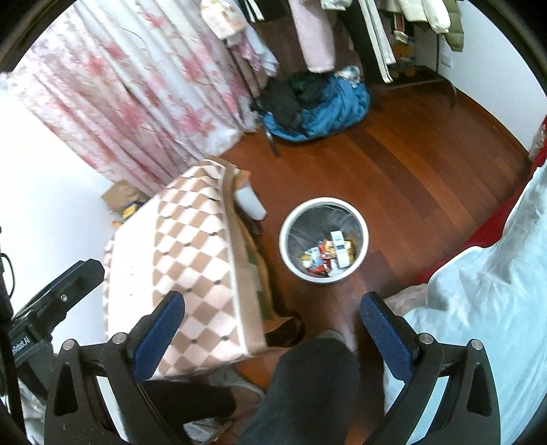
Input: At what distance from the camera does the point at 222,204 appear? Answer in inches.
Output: ~23.3 in
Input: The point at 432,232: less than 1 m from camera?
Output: yes
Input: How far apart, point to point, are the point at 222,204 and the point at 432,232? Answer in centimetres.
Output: ~81.4 cm
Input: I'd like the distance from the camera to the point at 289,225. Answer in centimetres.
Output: ~62.7 cm
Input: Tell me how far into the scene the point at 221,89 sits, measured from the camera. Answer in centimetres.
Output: ~94.6 cm
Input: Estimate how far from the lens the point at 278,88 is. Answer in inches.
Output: ~36.0 in
